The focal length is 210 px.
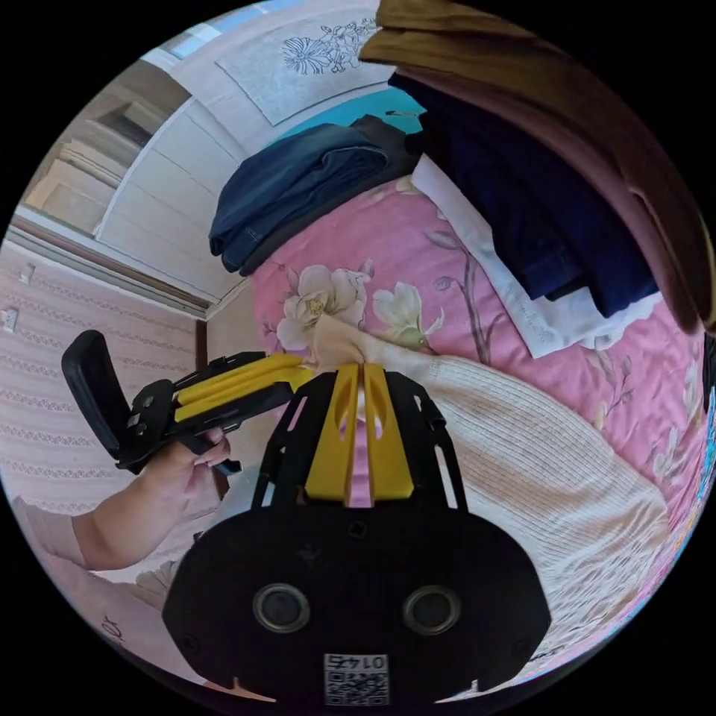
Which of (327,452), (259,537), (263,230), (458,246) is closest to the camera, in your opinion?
(259,537)

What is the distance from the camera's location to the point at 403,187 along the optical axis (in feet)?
0.45

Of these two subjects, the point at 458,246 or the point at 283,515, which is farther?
the point at 458,246

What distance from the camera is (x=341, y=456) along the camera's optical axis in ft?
0.23

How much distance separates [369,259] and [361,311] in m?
0.04

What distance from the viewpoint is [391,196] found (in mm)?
141

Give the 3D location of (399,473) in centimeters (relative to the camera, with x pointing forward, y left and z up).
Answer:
(6.4, -1.3, -3.5)

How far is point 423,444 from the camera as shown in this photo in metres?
0.07

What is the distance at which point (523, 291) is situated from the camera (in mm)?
92

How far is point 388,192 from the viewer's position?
141 millimetres

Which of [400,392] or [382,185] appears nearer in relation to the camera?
[400,392]

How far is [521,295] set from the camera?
9.2cm

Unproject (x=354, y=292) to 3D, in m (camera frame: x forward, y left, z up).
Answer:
(0.144, 0.004, 0.052)

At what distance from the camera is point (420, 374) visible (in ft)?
0.40

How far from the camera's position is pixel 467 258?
0.12 meters

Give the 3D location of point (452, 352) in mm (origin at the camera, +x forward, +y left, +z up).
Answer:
(117, -55, 8)

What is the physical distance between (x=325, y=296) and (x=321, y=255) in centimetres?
4.0

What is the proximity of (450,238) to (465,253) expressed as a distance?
0.02 metres

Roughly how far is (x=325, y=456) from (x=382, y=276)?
120 mm

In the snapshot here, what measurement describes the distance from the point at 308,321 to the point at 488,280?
128 mm

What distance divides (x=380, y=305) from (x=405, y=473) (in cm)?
10.5

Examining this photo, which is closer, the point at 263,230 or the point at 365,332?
the point at 365,332

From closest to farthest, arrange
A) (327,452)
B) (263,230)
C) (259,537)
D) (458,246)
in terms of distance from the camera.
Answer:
(259,537), (327,452), (458,246), (263,230)
